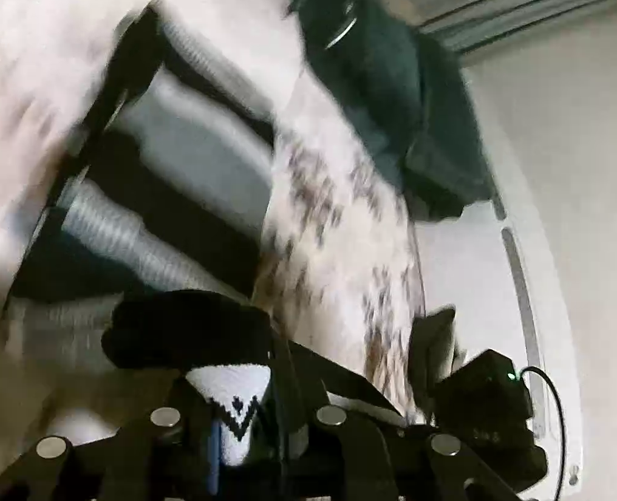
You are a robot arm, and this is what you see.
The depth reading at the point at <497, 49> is 125 centimeters.
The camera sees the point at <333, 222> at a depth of 66 centimeters.
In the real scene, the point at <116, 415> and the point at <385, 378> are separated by 55 centimeters, point to point.
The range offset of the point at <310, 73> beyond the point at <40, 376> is 59 centimeters.
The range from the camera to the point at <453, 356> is 84 centimeters.
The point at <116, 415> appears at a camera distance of 23 centimeters.
